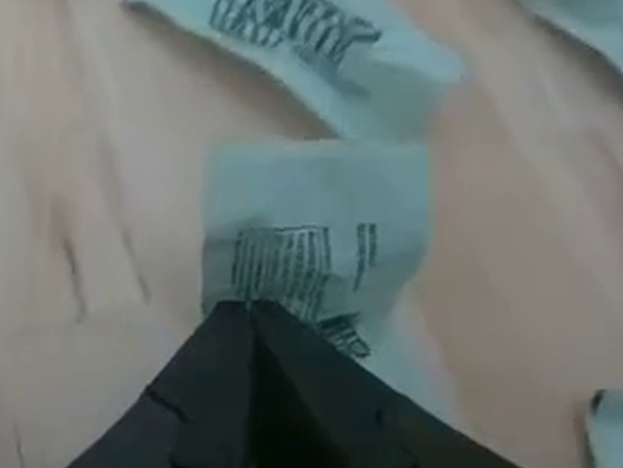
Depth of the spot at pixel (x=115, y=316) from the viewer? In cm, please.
It's about 11.0 centimetres away.

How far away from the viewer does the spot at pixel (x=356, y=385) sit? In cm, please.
8.0 centimetres or so.

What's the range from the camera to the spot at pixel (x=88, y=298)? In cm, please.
10.9 centimetres or so.

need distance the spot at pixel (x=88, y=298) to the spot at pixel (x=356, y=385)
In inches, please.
1.9 inches or so.

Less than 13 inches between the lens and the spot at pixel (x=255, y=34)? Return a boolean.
true

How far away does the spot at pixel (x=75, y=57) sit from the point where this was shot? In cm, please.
It's roughly 12.7 centimetres from the lens.

